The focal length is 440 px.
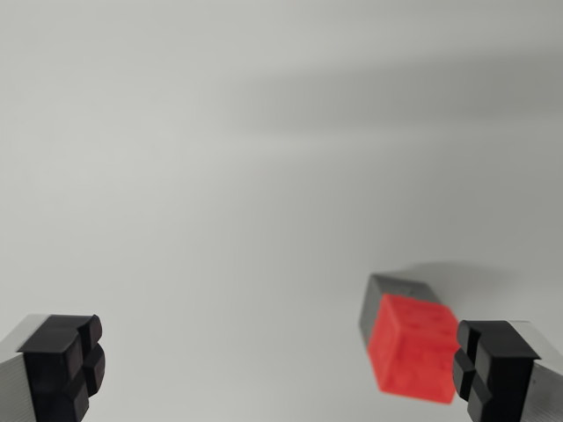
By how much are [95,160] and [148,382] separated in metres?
0.22

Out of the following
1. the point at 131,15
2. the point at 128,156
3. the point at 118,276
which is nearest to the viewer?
the point at 131,15

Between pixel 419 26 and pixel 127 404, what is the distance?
0.44 metres

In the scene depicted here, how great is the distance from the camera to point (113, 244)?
407mm

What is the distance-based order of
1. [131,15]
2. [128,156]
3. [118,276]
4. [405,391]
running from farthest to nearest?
[118,276] → [128,156] → [131,15] → [405,391]

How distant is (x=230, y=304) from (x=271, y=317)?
4.0cm

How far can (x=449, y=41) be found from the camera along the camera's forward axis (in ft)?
1.18

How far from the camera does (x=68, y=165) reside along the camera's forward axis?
1.278 ft

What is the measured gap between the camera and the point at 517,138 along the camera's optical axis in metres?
0.38

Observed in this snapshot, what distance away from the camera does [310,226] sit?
0.40 metres

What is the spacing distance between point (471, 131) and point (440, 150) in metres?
0.03

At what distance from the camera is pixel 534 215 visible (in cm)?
39.6

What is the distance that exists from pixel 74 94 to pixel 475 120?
1.103ft

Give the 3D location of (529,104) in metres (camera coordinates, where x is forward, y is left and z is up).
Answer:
(0.372, -0.200, 0.090)

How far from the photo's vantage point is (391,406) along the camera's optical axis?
446 mm

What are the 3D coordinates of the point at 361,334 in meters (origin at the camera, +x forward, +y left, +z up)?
(0.426, -0.070, -0.117)

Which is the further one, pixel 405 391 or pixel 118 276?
pixel 118 276

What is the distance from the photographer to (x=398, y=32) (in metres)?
0.36

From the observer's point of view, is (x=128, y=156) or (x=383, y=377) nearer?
(x=383, y=377)

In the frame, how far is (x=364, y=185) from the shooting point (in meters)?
0.39

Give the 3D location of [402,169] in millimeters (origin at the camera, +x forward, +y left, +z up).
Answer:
(387, -99, 38)

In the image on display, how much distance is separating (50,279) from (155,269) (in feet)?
0.32

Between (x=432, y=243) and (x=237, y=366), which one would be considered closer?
(x=432, y=243)
